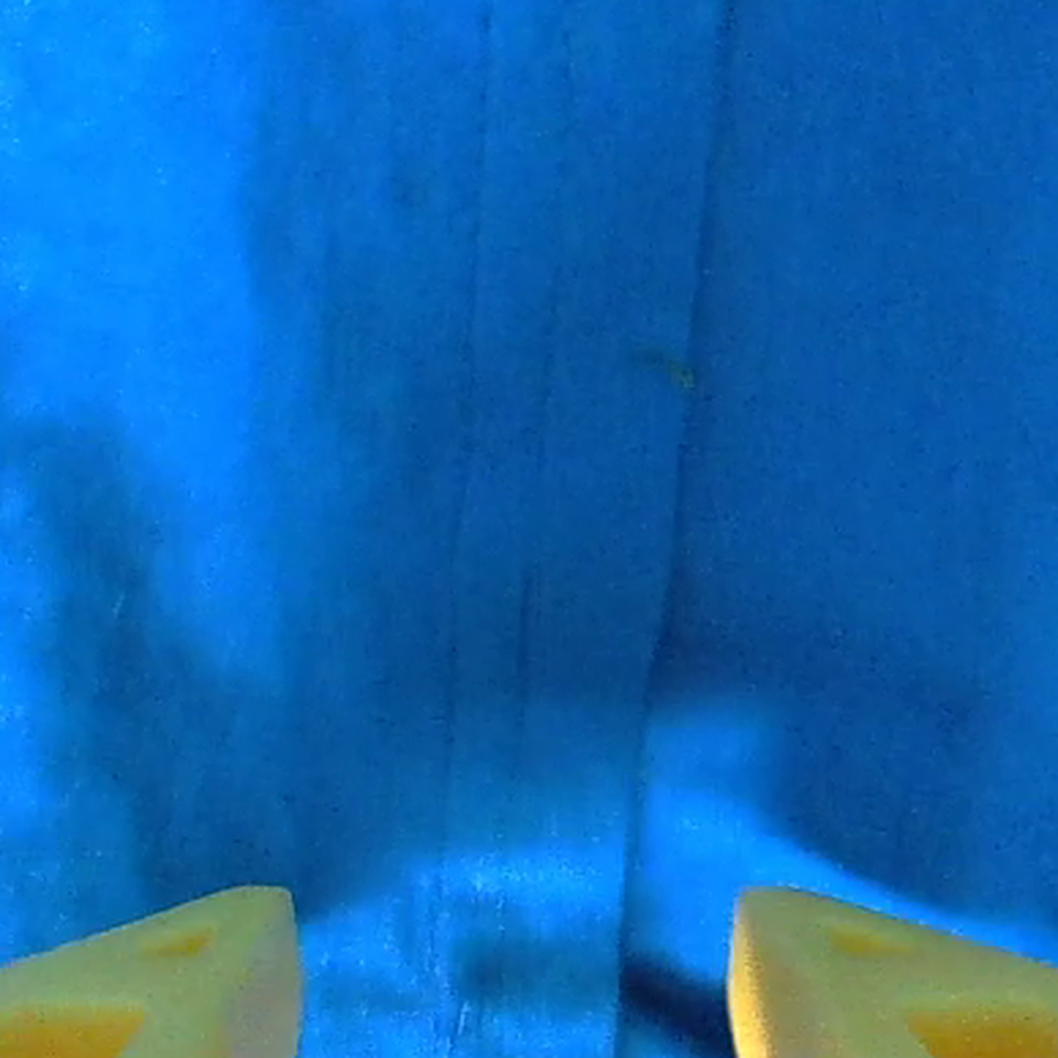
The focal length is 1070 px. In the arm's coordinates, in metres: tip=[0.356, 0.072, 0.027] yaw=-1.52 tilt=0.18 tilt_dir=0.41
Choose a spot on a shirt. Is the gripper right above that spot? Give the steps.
Shirt: at (563, 560)
Where the gripper would land: (519, 871)
Gap right in the image ≈ 0.004 m
Gap up in the image ≈ 0.032 m
Image right, in the arm's axes = (cos(yaw), sin(yaw)) = (cos(-1.52), sin(-1.52)) = (0.051, -0.999)
Image up, in the arm's axes = (-sin(yaw), cos(yaw)) = (0.999, 0.051)
Move = gap right × image right + gap up × image up = 0.004 × (0.051, -0.999) + 0.032 × (0.999, 0.051) = (0.032, -0.002) m
Target = tip + move = (0.356, 0.072) + (0.032, -0.002) = (0.388, 0.070) m
Distance to move = √(0.032² + (-0.002)²) = 0.032 m
Lined up (within 0.02 m)? 0.032 ≥ 0.02, so no
